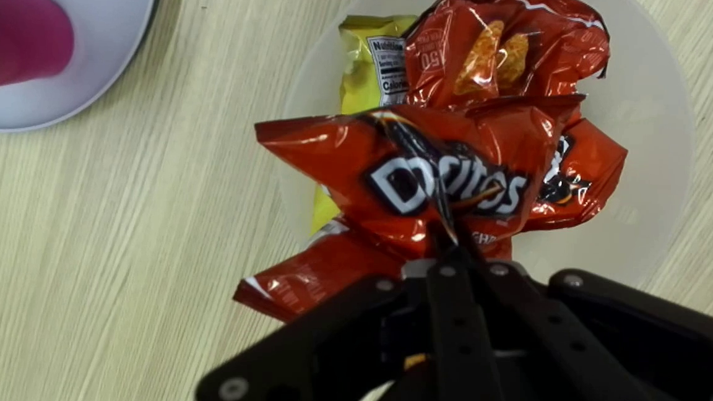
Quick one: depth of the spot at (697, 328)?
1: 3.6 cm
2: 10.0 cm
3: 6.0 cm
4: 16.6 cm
2
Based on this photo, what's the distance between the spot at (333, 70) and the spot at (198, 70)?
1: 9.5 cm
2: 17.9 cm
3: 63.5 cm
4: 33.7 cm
1
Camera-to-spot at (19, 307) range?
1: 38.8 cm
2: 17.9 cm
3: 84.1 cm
1
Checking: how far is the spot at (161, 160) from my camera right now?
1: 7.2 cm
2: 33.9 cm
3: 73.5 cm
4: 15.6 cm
2
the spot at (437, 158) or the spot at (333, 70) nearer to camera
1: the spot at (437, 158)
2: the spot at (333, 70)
1
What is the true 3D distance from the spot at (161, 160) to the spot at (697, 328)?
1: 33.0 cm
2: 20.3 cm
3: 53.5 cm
1
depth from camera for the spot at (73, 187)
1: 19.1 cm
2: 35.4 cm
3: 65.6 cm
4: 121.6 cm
2
